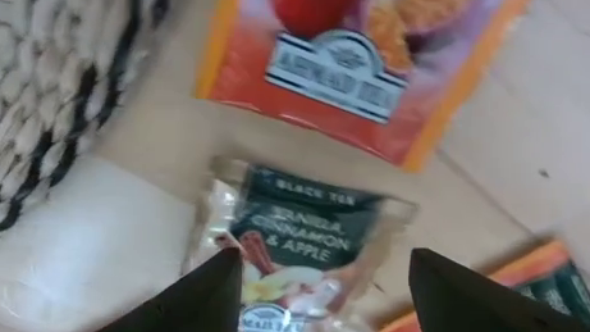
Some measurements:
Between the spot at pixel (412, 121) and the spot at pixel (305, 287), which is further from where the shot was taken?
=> the spot at pixel (305, 287)
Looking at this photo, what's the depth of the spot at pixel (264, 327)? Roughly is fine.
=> 15 centimetres
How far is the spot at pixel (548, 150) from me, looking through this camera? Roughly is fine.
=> 12 centimetres
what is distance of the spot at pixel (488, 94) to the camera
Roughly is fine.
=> 11 centimetres
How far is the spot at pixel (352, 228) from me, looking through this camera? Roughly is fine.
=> 13 centimetres
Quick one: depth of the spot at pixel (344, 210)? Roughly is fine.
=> 13 centimetres
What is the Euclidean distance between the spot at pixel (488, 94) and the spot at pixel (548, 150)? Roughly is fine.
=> 3 centimetres
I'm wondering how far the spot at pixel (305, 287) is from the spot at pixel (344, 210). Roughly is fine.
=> 3 centimetres
